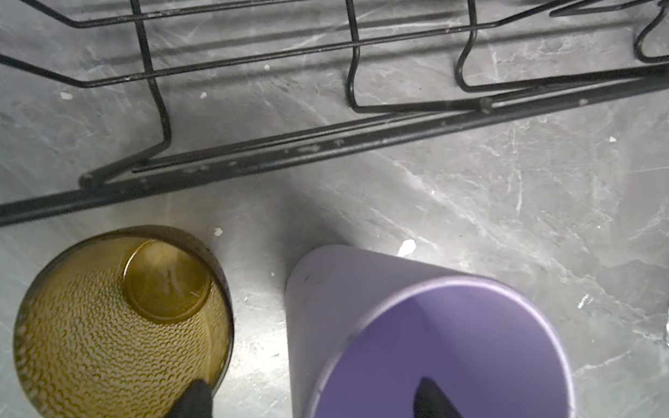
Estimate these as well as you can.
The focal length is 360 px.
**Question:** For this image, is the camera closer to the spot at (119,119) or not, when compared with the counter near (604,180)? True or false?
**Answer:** True.

